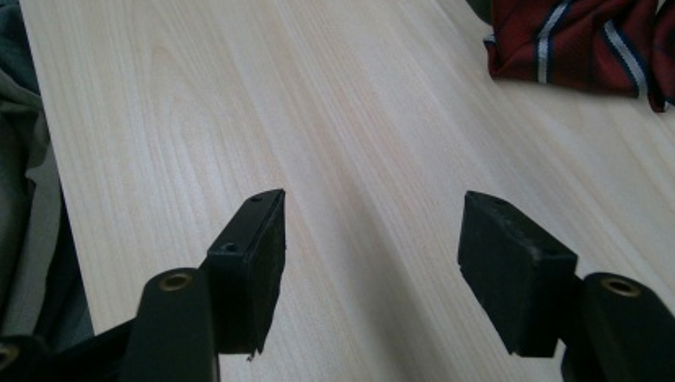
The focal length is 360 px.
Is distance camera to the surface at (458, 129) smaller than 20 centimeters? Yes.
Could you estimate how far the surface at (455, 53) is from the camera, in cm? About 17.6 centimeters.
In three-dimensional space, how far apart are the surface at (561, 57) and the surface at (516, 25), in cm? About 2.4 centimeters.
